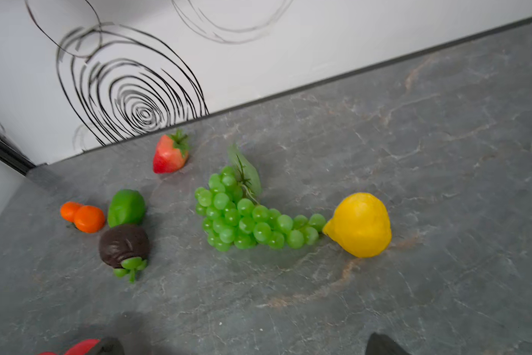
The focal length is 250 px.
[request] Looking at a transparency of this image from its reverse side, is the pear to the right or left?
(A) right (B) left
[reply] B
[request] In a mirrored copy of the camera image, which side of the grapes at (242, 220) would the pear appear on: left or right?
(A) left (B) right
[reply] A
